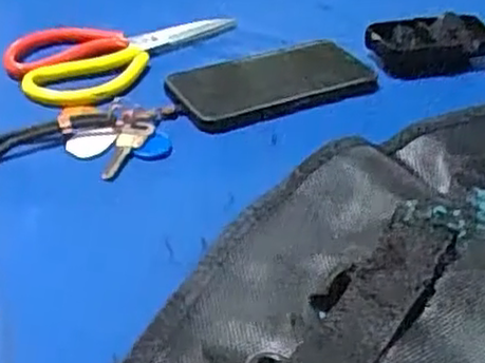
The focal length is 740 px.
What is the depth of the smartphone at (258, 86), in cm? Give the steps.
Opposite edges: (180, 109), (370, 66)
Physical size across the line of sight ~ 15.7 cm
Size in pixels = sqrt((370 - 180)**2 + (109 - 66)**2) = 195 px
Distance = focal length * physical size / size in pixels = 740 * 15.7 / 195 = 59.6 cm
